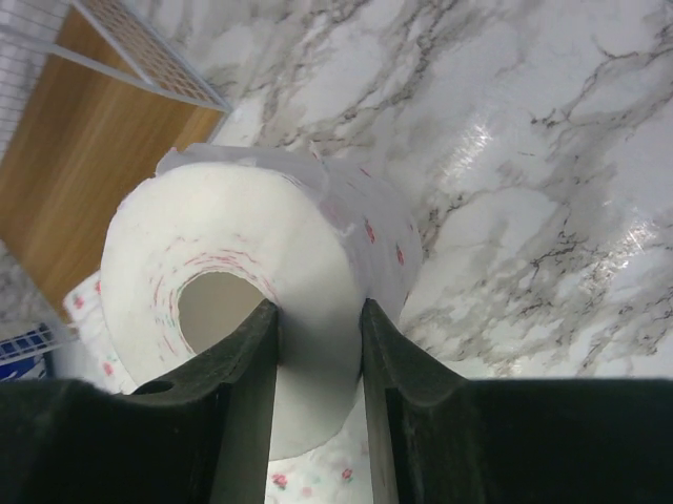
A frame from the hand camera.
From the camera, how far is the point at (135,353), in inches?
6.2in
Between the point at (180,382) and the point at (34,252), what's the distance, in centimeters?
46.4cm
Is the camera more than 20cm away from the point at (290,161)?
no
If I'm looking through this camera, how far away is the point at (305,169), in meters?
0.145m
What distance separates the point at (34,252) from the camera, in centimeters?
43.4cm
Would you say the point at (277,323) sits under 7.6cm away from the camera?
no
